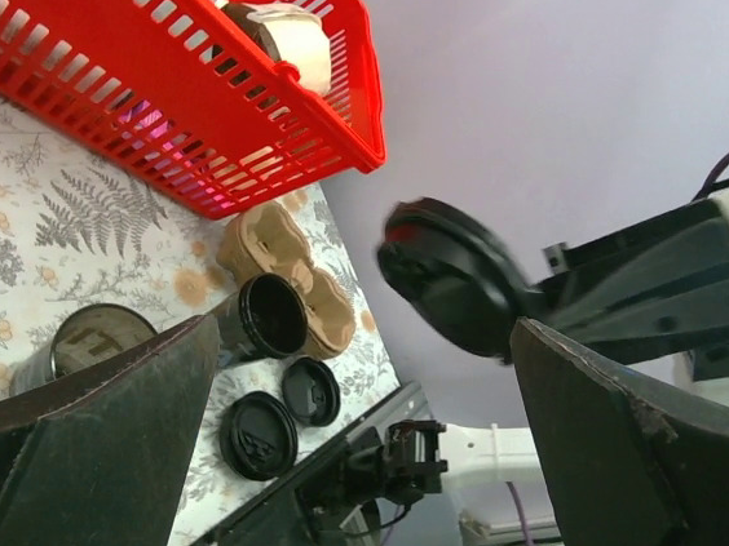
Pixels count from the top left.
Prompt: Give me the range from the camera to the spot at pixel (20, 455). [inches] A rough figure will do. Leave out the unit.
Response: 3

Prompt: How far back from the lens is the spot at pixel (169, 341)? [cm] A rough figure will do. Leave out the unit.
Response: 12

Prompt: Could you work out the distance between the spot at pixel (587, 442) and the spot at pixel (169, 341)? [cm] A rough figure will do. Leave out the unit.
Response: 9

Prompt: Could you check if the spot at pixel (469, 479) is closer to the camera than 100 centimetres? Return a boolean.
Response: True

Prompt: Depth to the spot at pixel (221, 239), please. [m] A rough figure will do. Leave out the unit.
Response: 0.64

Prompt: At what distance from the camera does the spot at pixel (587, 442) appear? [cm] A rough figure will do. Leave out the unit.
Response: 10

